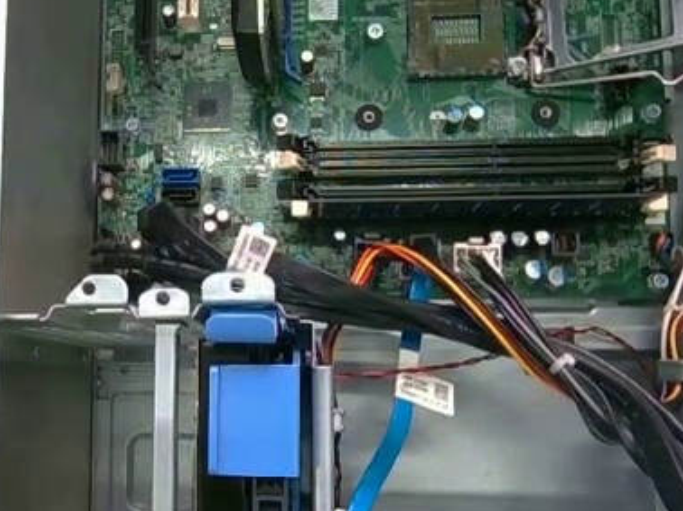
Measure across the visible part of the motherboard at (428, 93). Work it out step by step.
Actual size: about 24.6 cm
Edges: (103, 93), (665, 93)
Apparent size = 665 - 103 = 562 px
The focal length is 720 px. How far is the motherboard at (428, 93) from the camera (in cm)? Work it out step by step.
Distance = focal length * actual size / apparent size = 720 * 24.6 / 562 = 31.5 cm
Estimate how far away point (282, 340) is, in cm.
17.7
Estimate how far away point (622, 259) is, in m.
0.303
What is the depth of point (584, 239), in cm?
30.4
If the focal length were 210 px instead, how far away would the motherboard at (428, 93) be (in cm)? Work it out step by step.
Distance = focal length * actual size / apparent size = 210 * 24.6 / 562 = 9.2 cm
